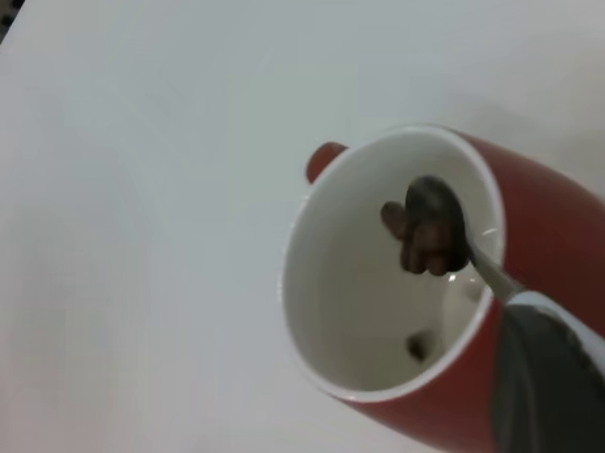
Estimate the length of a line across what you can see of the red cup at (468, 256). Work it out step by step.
Real size: about 8.1 cm
Opposite edges: (386, 423), (519, 156)
Size in pixels = sqrt((519 - 386)^2 + (423 - 156)^2) = 298 px
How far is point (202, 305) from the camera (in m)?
0.410
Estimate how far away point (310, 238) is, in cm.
24.6
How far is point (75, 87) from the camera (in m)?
0.624
